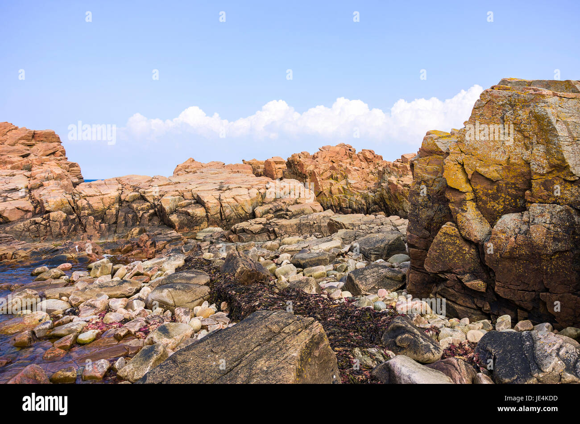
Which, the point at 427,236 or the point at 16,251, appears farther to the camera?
the point at 16,251

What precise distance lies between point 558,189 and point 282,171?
122 ft

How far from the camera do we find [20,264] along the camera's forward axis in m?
21.4

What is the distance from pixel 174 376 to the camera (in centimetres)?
526

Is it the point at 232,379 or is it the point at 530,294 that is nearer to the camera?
the point at 232,379

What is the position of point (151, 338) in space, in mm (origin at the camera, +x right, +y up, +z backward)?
(-3841, -3512, -9195)

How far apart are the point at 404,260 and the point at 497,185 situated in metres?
6.32

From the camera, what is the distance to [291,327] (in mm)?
6168

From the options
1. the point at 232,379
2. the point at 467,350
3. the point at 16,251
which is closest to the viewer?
the point at 232,379

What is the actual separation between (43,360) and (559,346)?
12462mm

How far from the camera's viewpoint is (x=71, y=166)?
42312mm

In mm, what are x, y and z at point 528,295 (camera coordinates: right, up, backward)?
(6243, -2200, -8672)

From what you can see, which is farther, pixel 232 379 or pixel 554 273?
pixel 554 273

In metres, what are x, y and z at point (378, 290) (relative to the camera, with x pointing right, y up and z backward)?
(3.12, -2.75, -11.63)

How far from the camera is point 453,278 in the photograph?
9867 millimetres

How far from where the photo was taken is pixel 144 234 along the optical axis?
25.9 metres

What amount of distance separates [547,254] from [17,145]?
169 feet

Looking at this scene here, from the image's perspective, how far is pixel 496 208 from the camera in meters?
9.29

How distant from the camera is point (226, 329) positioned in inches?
257

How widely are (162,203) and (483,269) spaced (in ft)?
85.3

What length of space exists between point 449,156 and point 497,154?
122cm

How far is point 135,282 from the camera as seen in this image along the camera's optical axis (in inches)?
565

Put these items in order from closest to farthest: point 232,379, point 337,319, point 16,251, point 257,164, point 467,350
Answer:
point 232,379, point 467,350, point 337,319, point 16,251, point 257,164
